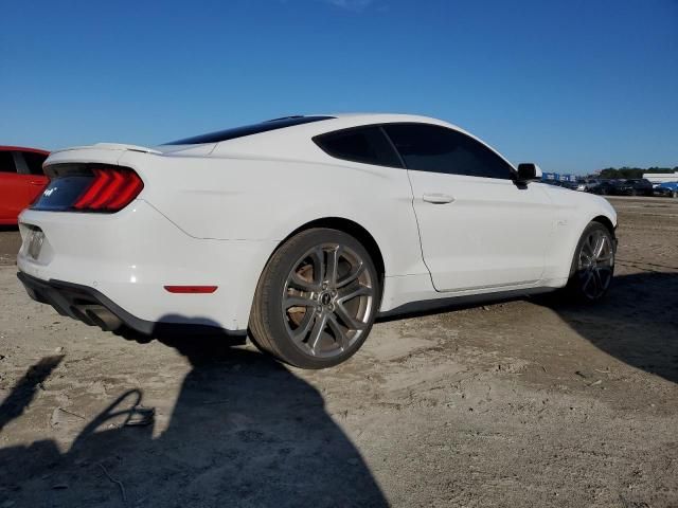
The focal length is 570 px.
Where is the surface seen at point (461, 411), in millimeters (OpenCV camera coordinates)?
(581, 746, 2727)

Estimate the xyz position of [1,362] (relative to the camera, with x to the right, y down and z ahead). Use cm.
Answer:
(-194, 62, 330)

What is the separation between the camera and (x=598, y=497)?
199 centimetres

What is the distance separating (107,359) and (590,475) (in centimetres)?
263

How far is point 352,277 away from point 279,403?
89 cm

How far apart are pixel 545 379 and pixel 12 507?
2.60 metres

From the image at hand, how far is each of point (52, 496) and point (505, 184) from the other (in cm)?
355

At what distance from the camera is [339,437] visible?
7.95 ft

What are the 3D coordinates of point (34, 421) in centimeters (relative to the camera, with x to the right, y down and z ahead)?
(-133, 73, 250)

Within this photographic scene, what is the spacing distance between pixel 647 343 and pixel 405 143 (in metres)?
2.17

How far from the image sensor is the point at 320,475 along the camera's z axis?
2105 millimetres

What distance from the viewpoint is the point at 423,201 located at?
364 centimetres

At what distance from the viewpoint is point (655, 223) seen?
49.4 ft

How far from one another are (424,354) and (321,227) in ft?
3.58

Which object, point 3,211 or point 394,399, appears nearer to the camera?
point 394,399

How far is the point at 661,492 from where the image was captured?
6.64 ft

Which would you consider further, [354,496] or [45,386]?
[45,386]

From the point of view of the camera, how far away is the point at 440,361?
137 inches

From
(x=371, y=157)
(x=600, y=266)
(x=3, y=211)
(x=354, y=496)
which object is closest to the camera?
(x=354, y=496)

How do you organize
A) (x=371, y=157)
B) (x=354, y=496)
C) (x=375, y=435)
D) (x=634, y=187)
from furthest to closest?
(x=634, y=187)
(x=371, y=157)
(x=375, y=435)
(x=354, y=496)

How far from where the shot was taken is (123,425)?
2.48 m

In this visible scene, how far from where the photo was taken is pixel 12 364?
3271mm

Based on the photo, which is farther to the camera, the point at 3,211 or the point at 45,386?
the point at 3,211
